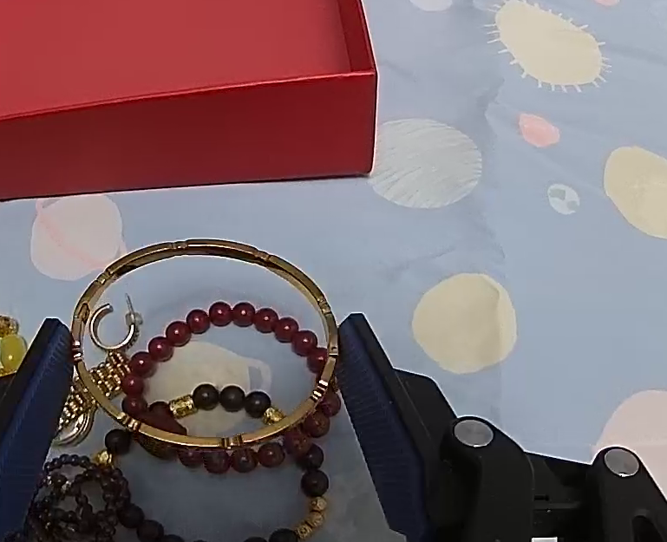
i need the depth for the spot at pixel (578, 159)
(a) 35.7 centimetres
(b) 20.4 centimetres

b

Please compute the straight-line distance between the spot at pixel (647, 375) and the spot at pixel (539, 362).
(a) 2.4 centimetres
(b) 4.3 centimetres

b

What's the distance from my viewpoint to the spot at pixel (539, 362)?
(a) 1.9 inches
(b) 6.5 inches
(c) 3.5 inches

b

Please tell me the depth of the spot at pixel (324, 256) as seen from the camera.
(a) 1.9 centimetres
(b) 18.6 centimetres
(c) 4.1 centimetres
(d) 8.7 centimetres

b

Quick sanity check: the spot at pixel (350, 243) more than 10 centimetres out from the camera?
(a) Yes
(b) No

a

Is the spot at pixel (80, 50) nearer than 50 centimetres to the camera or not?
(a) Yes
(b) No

a

